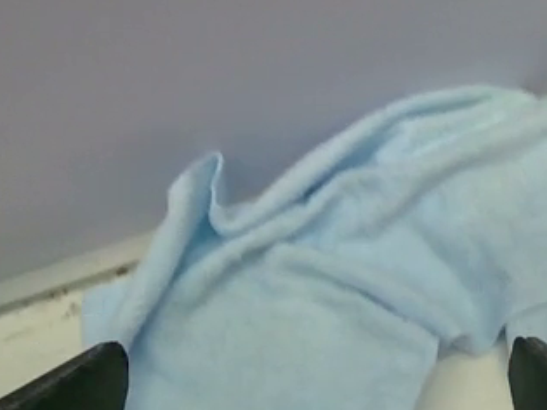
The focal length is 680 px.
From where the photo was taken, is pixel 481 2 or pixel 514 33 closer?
pixel 481 2

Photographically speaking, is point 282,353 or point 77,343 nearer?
point 282,353

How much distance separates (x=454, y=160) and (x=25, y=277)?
12.70 inches

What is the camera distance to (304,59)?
1.387 feet

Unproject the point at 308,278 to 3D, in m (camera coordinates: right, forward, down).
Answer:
(0.024, 0.452, 0.049)

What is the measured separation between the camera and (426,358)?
0.388 m

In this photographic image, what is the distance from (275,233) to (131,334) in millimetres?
112

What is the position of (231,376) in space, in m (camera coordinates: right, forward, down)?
(-0.026, 0.432, 0.109)

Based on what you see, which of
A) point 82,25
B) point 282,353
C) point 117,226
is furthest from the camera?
point 117,226

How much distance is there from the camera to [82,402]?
4.85 inches

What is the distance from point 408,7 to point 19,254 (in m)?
0.319

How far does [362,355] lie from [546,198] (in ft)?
0.519

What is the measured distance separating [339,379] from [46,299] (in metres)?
0.222

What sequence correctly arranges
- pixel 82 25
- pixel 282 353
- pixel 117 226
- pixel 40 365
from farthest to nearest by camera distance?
1. pixel 117 226
2. pixel 40 365
3. pixel 282 353
4. pixel 82 25

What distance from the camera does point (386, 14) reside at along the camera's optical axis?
1.342 feet

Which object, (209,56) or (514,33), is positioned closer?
(209,56)

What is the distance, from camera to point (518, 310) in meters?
0.395

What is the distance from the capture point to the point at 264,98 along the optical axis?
1.450 ft

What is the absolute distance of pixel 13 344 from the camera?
482 millimetres

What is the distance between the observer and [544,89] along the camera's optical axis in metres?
0.502

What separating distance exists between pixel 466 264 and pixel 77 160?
0.256 m

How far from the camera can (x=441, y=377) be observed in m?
0.407

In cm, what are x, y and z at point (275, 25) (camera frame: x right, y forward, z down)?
(0.2, 39.6, -10.3)
